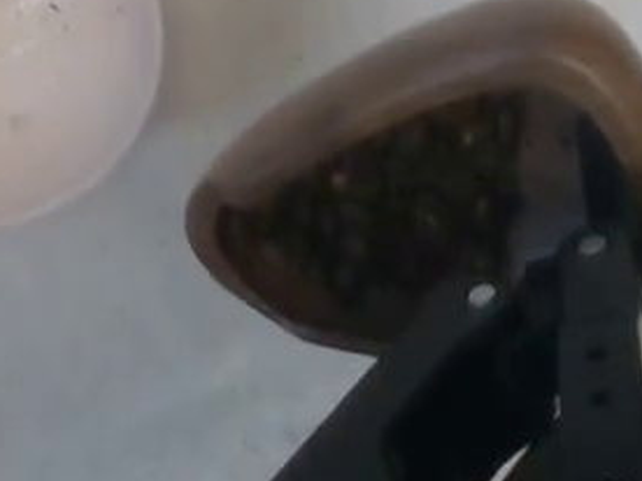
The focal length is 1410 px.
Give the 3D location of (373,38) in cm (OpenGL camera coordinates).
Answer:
(1.5, 5.9, -41.9)

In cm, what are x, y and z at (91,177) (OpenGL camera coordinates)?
(-5.8, 1.6, -37.5)

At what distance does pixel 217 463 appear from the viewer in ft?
1.665

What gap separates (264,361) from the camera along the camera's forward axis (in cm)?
48.3

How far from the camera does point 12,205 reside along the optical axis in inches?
15.09

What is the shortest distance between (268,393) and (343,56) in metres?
0.130

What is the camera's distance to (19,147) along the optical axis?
15.72 inches

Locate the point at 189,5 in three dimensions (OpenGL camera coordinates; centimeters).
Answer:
(-3.6, 6.5, -41.2)

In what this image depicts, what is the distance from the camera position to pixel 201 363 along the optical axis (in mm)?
482

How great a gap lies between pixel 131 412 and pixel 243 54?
14.1cm

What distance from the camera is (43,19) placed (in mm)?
406

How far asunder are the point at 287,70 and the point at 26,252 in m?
0.103

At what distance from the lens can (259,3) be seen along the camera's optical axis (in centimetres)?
41.2

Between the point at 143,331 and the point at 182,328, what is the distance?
1.3 centimetres

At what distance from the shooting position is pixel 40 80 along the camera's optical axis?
40.8 cm

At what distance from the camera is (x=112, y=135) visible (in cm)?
37.6
